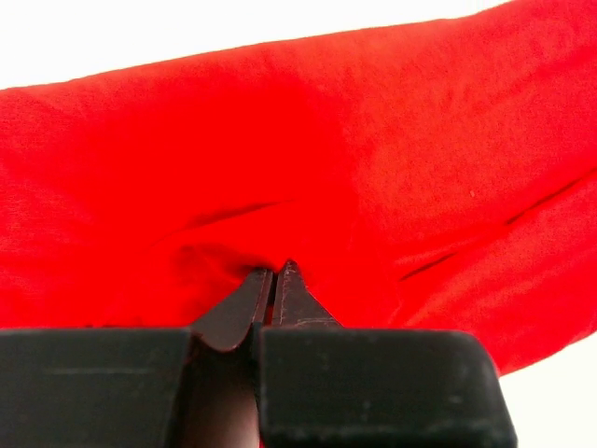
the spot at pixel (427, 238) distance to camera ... 199mm
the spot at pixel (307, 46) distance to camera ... 160mm
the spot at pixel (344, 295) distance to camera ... 182mm
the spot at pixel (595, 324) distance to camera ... 240mm
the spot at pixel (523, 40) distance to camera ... 181mm
